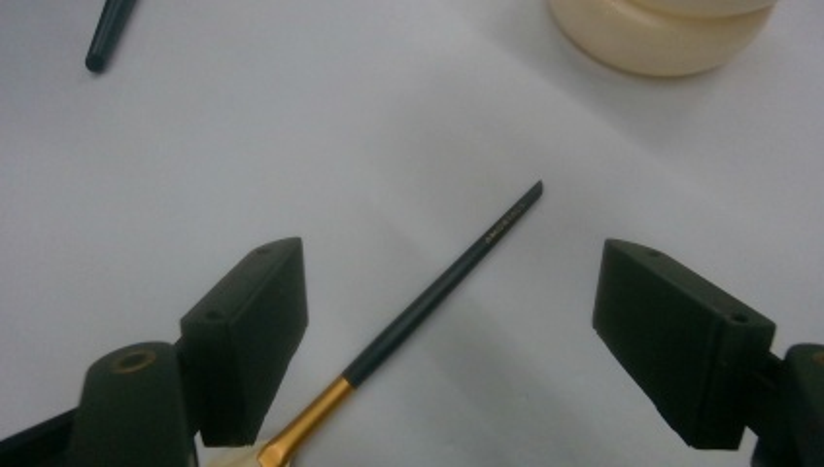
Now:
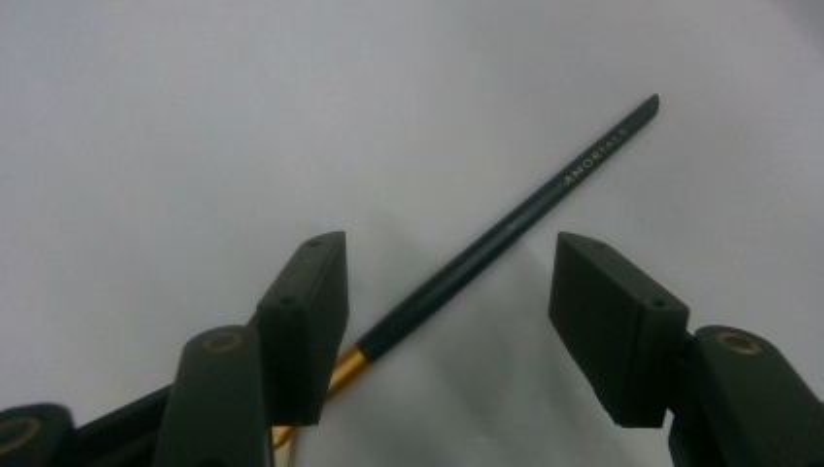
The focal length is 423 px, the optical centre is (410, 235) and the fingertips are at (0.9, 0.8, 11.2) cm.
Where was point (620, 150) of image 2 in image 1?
[522, 218]
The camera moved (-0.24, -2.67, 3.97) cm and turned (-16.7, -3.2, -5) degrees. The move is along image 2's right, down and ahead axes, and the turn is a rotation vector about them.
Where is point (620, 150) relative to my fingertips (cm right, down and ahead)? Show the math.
In image 1: (522, 218)
Lens distortion: small
Without the rotation = (522, 218) rotated by (16.7, 3.2, 5) degrees = (561, 100)
Parallax in x = 561 - 620 = -59 px
Pixels from centre = 561 - 410 = 151 px
Depth = (focal length · move right - pixels from centre · move ahead) / parallax = (423 · (-0.24) - 151 · 3.97) / (-59) = (-101.52 - 599.47) / (-59) = -700.99 / (-59) = 11.9 cm
Right of the camera = (x - centre x) · depth / focal length = (620 - 410) · 11.9 / 423 = 5.9 cm
Down from the camera = (y - centre y) · depth / focal length = (150 - 235) · 11.9 / 423 = -2.4 cm
Offset = (right, down, depth) - fingertips = (5.9, -2.4, 11.9) - (0.9, 0.8, 11.2) = (5.0, -3.2, 0.7) cm
Is that point where the fingertips would close? no
